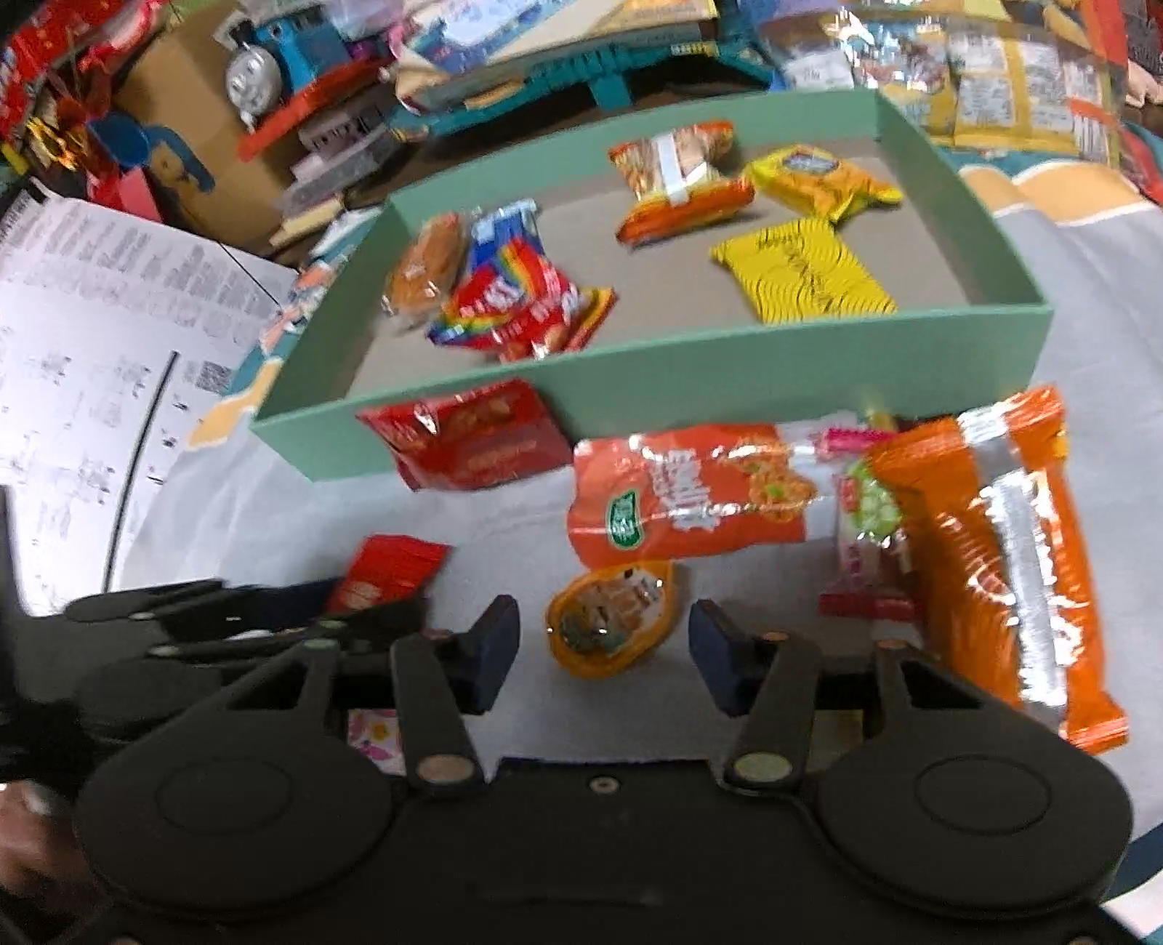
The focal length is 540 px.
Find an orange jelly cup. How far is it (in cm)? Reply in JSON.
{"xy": [611, 618], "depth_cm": 17.5}
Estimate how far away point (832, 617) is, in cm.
16.5
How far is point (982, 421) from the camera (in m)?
0.134
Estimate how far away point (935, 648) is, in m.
0.136
